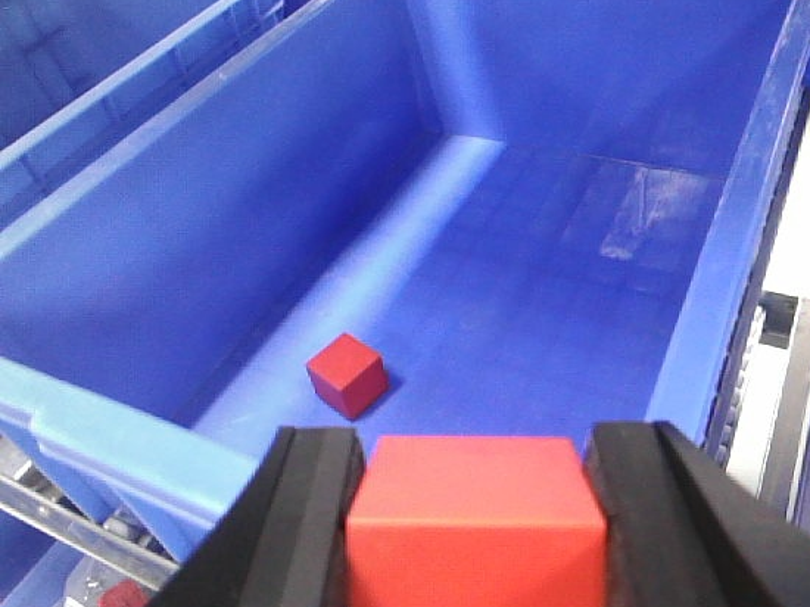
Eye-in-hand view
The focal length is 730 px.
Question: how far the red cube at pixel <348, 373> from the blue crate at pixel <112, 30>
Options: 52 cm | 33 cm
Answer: 52 cm

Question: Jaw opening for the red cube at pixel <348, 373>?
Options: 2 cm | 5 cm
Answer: 5 cm

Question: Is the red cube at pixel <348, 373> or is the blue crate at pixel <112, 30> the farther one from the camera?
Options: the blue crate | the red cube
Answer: the blue crate

